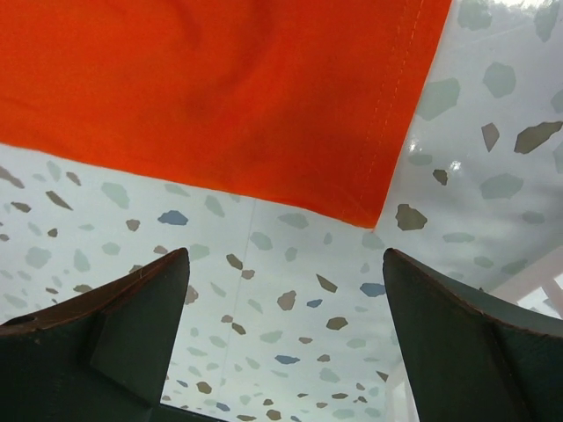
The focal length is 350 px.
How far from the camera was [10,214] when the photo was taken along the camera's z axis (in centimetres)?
23.5

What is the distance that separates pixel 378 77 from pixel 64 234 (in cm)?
22.6

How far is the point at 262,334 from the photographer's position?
10.39 inches

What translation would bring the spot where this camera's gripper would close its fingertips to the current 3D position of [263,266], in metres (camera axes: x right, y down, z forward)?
(-0.015, 0.015, 0.077)

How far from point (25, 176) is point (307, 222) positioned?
18.0 centimetres

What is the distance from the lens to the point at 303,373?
0.283 meters

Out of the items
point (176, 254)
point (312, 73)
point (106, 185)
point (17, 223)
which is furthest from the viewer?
point (17, 223)

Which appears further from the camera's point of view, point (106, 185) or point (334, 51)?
point (106, 185)

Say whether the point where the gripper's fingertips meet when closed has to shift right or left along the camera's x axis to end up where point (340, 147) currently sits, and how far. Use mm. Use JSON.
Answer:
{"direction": "right", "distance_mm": 28}

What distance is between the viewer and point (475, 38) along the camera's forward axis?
0.464 feet

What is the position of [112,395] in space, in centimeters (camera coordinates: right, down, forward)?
(-4.4, 4.4, 8.5)

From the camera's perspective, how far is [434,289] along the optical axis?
0.098 meters

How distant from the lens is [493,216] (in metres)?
0.184

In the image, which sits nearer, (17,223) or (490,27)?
(490,27)

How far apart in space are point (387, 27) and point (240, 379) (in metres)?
0.285

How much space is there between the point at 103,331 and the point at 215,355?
22.7 centimetres

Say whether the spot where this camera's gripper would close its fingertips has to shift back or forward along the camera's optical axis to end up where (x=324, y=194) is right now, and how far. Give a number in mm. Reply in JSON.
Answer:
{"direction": "forward", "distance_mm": 39}

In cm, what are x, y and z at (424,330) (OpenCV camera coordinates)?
(4.1, 3.5, 10.5)

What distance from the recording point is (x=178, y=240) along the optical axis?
225mm

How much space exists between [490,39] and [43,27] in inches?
7.97

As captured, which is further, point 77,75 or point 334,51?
point 77,75

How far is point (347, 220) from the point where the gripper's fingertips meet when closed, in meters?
0.059

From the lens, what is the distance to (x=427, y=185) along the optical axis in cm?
18.0

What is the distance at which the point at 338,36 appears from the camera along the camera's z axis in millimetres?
148

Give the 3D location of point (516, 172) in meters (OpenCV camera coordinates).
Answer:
(0.113, -0.022, 0.169)

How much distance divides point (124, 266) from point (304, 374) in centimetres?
16.5

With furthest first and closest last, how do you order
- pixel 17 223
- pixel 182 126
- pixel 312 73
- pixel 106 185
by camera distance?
1. pixel 17 223
2. pixel 106 185
3. pixel 182 126
4. pixel 312 73
